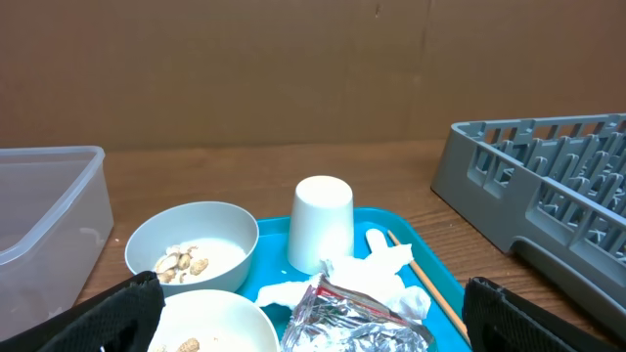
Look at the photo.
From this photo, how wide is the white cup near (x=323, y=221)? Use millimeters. ~63 mm
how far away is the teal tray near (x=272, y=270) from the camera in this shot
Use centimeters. ~33 cm
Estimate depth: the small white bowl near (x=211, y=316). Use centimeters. ~25 cm
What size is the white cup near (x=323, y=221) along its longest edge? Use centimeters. ~9 cm
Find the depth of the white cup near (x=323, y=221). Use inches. ~12 in
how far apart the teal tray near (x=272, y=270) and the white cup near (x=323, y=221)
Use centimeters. ~8 cm
